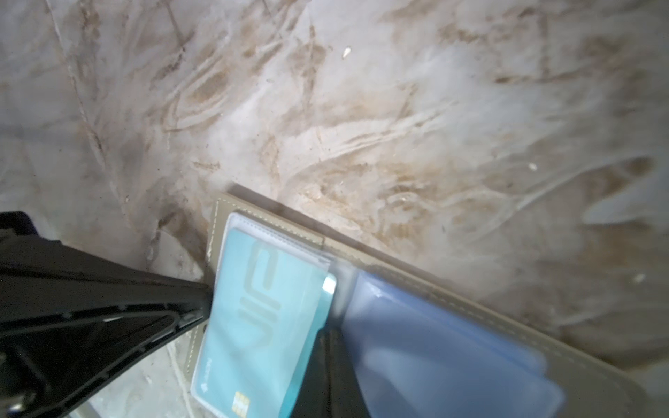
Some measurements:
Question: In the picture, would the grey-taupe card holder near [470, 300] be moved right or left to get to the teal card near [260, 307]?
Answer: left

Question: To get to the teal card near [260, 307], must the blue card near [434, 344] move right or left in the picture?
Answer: left

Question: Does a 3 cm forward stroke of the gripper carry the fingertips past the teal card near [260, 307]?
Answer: yes

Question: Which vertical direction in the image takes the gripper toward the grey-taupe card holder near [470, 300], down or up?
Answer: up

